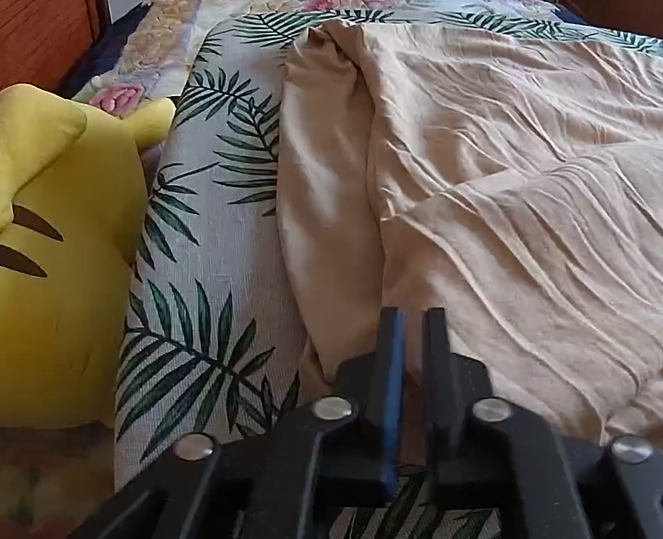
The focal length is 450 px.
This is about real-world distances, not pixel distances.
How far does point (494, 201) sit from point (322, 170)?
9.4cm

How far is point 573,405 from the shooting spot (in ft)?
0.386

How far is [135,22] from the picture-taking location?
953 millimetres

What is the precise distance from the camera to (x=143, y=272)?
19.6 cm

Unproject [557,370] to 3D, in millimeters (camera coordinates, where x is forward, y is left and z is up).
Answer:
(126, -69, -33)

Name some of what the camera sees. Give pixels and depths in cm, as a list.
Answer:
- beige garment [572, 197]: 16.6 cm
- leaf-print bed cover [207, 233]: 21.1 cm
- yellow plush toy [40, 254]: 33.2 cm

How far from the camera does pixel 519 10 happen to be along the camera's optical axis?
1.169m

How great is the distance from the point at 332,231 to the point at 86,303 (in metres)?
0.263

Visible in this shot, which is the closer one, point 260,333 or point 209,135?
point 260,333

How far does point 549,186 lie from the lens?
16.9cm

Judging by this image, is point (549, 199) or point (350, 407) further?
point (549, 199)

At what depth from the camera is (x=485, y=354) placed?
0.426 ft

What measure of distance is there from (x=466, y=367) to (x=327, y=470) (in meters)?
0.041

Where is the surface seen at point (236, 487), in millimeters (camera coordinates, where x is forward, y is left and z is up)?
(74, 18, -39)

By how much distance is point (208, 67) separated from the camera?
0.314 meters

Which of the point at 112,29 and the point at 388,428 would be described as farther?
the point at 112,29

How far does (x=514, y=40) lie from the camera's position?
340mm

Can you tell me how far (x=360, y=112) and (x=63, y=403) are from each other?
0.314 metres
